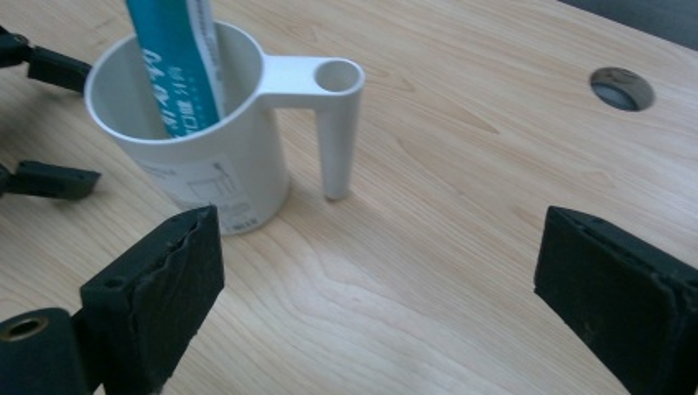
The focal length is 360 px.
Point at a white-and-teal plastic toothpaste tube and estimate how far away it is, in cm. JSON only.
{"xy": [173, 22], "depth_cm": 14.1}
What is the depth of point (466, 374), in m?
0.185
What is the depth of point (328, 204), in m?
0.233
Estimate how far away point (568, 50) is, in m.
0.311
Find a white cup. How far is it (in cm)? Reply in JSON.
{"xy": [219, 167], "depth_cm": 15.6}
